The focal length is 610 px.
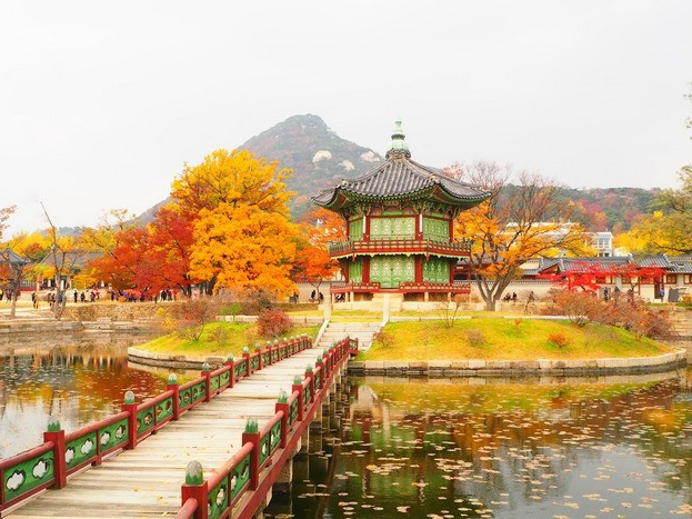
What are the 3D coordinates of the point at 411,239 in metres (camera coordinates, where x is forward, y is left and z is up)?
(44.08, -4.70, 1.44)

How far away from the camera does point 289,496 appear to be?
1221 cm

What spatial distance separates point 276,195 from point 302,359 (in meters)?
29.4

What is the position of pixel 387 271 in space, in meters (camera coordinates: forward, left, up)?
(44.72, -2.99, -0.89)

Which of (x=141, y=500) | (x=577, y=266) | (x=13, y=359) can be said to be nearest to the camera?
(x=141, y=500)

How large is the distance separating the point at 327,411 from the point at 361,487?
825 cm

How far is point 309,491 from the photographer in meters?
12.7

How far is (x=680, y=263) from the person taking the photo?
6476 cm

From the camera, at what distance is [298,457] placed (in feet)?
49.8

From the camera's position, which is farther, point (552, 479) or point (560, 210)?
point (560, 210)

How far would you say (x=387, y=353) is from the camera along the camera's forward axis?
106ft

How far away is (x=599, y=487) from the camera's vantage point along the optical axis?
43.2ft

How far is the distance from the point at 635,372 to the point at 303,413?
2393 centimetres

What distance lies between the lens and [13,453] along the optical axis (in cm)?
1516

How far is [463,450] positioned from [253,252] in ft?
93.9

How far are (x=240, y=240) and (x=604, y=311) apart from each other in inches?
939

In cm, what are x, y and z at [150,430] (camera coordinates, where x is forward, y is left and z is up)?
(1179, 381, -333)

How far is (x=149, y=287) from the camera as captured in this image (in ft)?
168

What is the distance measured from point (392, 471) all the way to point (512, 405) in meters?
10.0

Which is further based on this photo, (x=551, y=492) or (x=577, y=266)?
(x=577, y=266)

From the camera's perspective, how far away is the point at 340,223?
207 feet

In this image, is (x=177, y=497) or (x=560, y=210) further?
(x=560, y=210)

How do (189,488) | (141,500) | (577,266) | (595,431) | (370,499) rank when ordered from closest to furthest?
1. (189,488)
2. (141,500)
3. (370,499)
4. (595,431)
5. (577,266)
